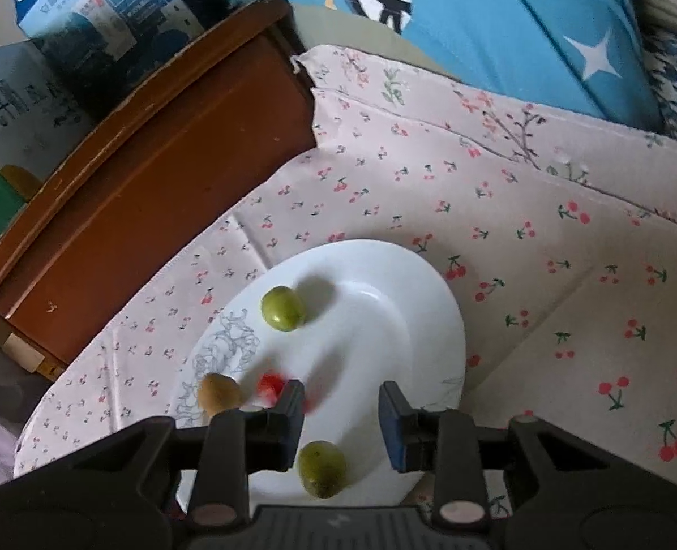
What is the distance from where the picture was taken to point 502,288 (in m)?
0.22

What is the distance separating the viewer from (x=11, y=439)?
0.49m

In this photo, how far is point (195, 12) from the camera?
467 mm

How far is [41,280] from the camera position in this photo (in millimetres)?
384

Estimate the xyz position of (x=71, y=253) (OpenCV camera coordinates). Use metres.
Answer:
(-0.286, -0.025, 0.388)

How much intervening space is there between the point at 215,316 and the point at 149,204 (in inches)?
6.03

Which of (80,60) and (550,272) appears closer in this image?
(550,272)

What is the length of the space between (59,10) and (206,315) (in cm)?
52.3

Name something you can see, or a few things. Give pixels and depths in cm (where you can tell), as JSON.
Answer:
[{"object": "plate", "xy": [433, 307], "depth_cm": 21.9}, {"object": "tomato", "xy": [270, 386]}, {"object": "brown fruit", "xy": [219, 391], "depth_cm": 23.1}]

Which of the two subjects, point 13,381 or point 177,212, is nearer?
point 177,212

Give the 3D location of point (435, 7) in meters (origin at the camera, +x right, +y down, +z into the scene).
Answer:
(0.046, -0.129, 0.168)

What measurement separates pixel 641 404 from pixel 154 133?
16.85 inches

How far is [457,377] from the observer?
184 mm

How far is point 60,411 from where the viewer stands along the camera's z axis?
0.40 m

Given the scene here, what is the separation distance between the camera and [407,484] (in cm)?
16.3

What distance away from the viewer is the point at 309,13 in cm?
31.1

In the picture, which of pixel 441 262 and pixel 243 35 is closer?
pixel 441 262

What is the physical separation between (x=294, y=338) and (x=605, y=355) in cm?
18.7
